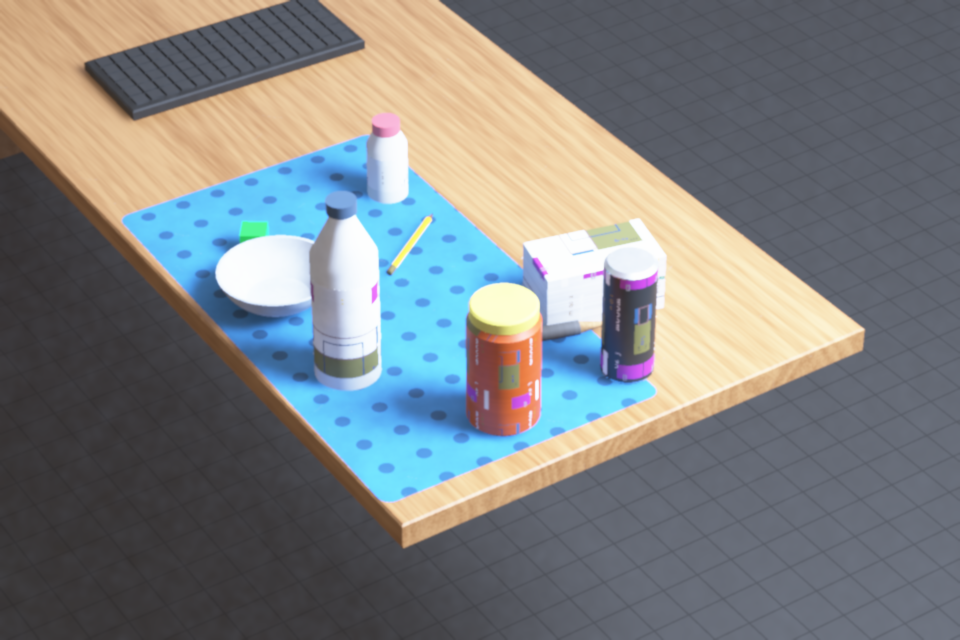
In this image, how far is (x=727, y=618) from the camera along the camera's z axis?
3.294m

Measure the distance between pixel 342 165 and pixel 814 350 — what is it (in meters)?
0.592

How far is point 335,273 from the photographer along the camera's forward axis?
2.542m

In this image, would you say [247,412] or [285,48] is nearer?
[285,48]

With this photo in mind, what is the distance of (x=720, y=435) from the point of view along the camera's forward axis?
11.750ft

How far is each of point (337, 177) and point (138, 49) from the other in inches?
13.60

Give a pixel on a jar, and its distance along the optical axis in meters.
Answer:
(503, 360), 2.505 meters

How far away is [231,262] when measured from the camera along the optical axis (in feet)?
9.032

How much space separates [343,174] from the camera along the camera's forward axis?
115.53 inches

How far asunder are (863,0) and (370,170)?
1.852 metres

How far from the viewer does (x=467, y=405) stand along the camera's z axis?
8.434 ft

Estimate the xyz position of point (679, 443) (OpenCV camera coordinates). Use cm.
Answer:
(26.6, 16.5, 356.8)

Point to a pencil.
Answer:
(409, 246)

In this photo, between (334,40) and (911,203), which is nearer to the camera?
(334,40)

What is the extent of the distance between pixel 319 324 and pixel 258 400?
107.1cm

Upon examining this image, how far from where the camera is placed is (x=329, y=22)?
124.67 inches

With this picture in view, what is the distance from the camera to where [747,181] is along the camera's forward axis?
407.5 cm

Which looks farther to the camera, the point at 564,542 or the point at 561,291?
the point at 564,542

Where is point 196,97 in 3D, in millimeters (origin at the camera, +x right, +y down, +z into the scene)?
(-323, -254, 3052)
